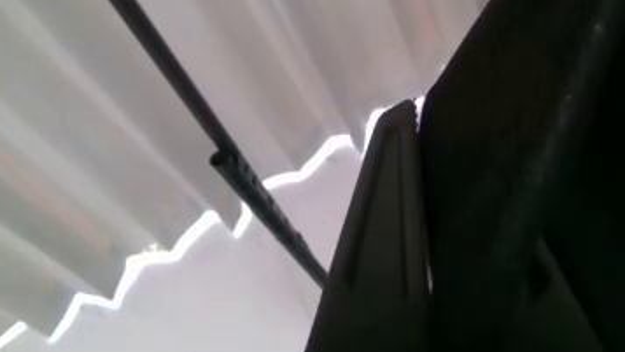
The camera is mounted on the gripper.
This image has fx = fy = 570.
between pixel [300, 111] and pixel [98, 91] which is further from camera
pixel [300, 111]
Can you estimate how far pixel [300, 111] is from pixel [112, 216] in cm?
53
Need the camera-distance difference: pixel [137, 214] minus pixel [53, 105]. Answer in cm.
27
